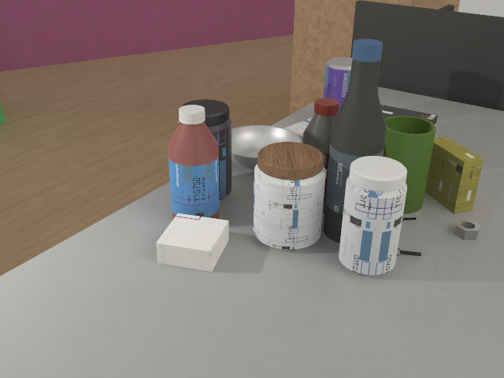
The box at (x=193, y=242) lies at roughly 621 mm from the camera.
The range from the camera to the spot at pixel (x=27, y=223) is 2143 mm.
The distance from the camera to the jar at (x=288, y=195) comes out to 618 mm.
